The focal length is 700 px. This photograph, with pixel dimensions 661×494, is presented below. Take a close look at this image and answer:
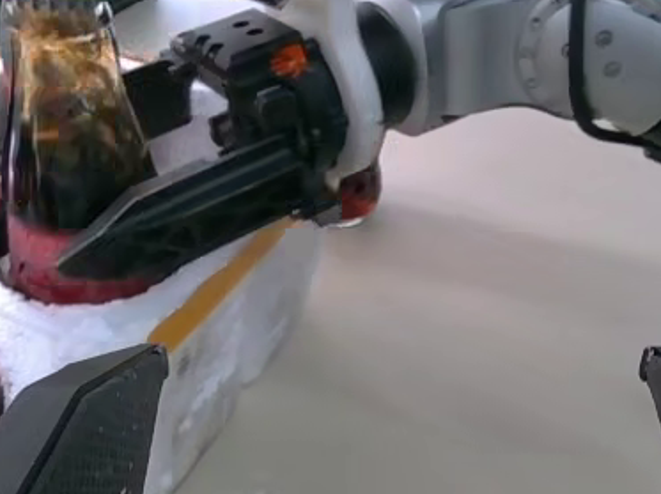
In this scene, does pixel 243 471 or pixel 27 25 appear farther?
pixel 243 471

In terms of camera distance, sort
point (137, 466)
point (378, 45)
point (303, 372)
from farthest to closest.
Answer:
point (303, 372)
point (378, 45)
point (137, 466)

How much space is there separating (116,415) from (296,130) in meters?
0.15

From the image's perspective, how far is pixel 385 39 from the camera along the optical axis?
25.0cm

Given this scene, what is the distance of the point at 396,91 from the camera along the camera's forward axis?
0.26 m

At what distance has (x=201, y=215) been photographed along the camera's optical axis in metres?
0.21

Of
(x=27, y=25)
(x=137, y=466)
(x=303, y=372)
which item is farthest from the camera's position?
(x=303, y=372)

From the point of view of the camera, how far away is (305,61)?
0.739 feet

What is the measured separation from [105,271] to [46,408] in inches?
5.54

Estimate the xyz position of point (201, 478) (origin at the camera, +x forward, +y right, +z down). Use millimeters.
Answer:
(276, -52, 94)

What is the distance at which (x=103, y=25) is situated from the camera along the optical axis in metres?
0.20

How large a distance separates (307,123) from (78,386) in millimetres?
154

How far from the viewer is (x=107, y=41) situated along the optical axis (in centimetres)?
20.5

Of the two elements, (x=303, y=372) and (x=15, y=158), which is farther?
(x=303, y=372)

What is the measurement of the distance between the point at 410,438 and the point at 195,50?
0.591 feet

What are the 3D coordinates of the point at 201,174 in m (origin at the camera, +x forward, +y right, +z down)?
(0.205, -0.037, -0.021)

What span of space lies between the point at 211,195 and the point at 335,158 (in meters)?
0.04

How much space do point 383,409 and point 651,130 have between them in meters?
0.16

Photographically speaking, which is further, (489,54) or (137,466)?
(489,54)

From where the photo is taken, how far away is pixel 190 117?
279mm

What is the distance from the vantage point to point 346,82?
22.2 cm

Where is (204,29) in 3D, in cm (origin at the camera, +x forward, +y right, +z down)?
(25.5, -4.4, -7.6)

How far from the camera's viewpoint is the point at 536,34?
252 mm
